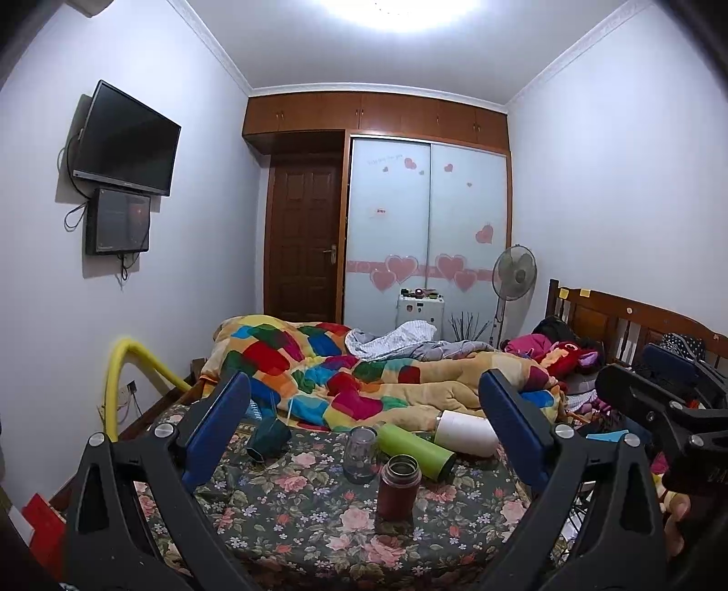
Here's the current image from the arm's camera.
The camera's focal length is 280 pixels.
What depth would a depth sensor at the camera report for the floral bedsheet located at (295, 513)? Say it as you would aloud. thirty-five centimetres
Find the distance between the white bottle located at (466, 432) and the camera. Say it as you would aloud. forty-eight centimetres
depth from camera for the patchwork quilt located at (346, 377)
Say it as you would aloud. ninety-five centimetres
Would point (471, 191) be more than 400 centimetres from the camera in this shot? nope
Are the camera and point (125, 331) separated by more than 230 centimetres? nope
